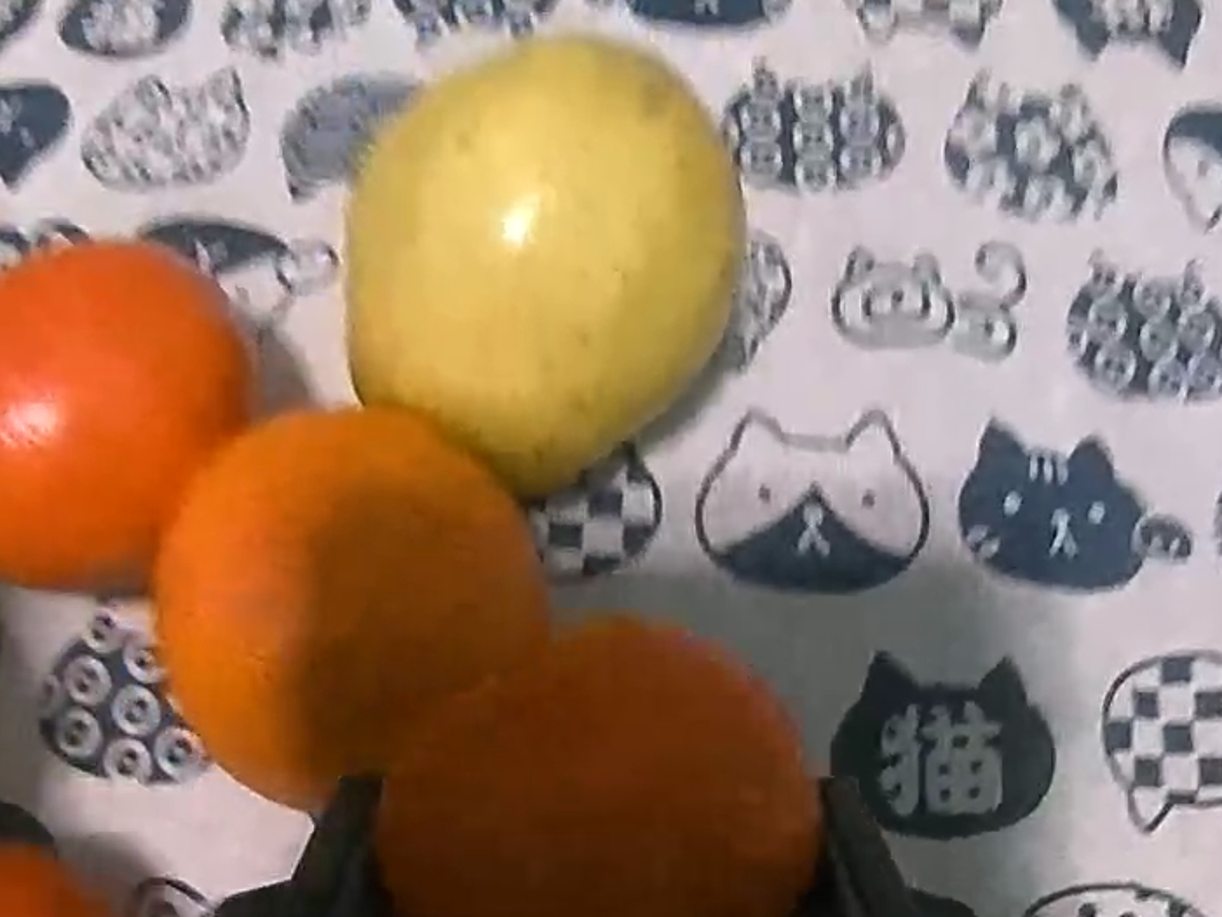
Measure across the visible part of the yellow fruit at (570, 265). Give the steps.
Physical size ≈ 6.5 cm
Opposite edges: (373, 149), (714, 350)
Apparent size = √((714 − 373)² + (350 − 149)²) = 396 px
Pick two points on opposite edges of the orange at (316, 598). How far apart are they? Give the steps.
Physical size ≈ 5.5 cm
Opposite edges: (180, 708), (481, 467)
Apparent size = √((481 − 180)² + (708 − 467)²) = 386 px
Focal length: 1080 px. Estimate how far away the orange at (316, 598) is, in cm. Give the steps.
Distance = focal length × physical size ÷ apparent size = 1080 × 5.5 ÷ 386 = 15.4 cm
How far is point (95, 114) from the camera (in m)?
0.233
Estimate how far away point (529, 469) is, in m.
0.172
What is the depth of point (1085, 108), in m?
0.214
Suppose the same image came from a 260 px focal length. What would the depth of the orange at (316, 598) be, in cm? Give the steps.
Distance = focal length × physical size ÷ apparent size = 260 × 5.5 ÷ 386 = 3.7 cm
